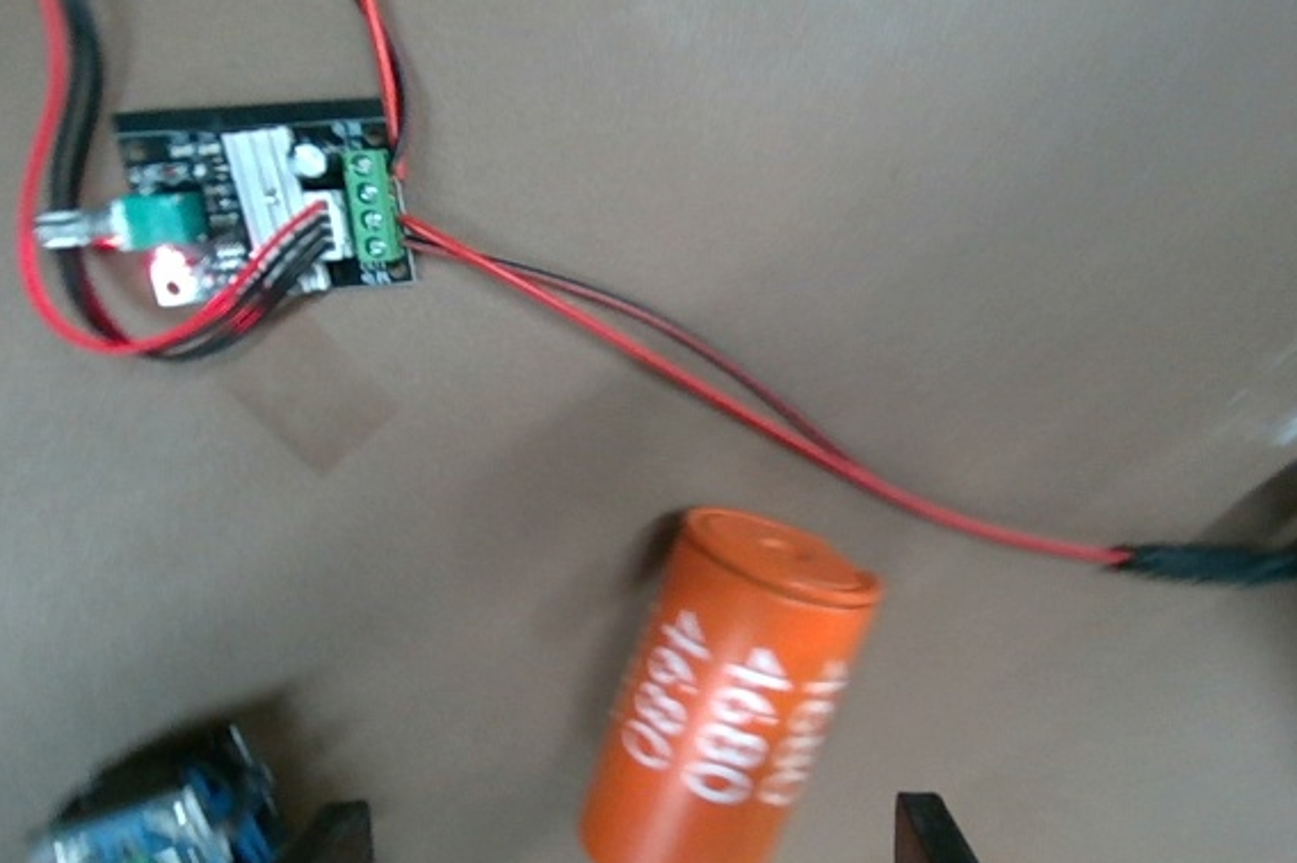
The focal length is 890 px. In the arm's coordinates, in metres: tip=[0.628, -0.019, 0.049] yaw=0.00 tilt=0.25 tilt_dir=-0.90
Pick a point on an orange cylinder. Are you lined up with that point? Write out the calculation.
Orange cylinder: pixel (734, 711)
Spot straight below the gripper: (626, 740)
Gap right in the picture ≈ 0.022 m
Gap up in the picture ≈ 0.010 m
Picture right, in the arm's axes = (cos(yaw), sin(yaw)) = (cos(0.00), sin(0.00)) = (1.000, 0.000)
Picture up, in the arm's axes = (-sin(yaw), cos(yaw)) = (0.000, 1.000)
Move = gap right × picture right + gap up × picture up = 0.022 × (1.000, 0.000) + 0.010 × (0.000, 1.000) = (0.022, 0.010) m
Target = tip + move = (0.628, -0.019) + (0.022, 0.010) = (0.650, -0.009) m
Length of the move = √(0.022² + 0.010²) = 0.024 m
Lined up (within 0.02 m)? 0.024 ≥ 0.02, so no
